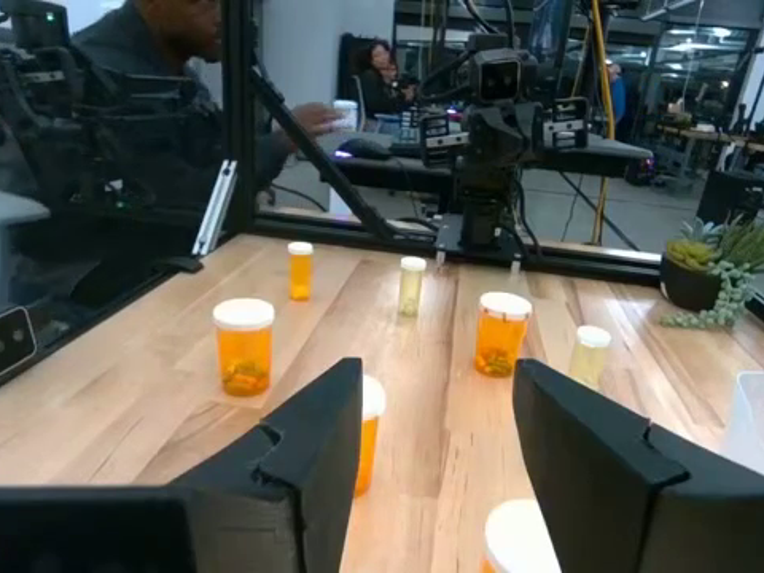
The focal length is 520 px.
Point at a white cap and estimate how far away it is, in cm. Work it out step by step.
Position in the image: (242, 315)
Edge pixels: (214, 314), (274, 314)
Apparent span = 274 - 214 = 60 px
Actual span: about 4.3 cm
Distance from the camera = focal length * actual span / apparent span = 520 * 4.3 / 60 = 37.3 cm
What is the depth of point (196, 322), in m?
0.505
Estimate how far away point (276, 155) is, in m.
0.794
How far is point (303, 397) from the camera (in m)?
0.084
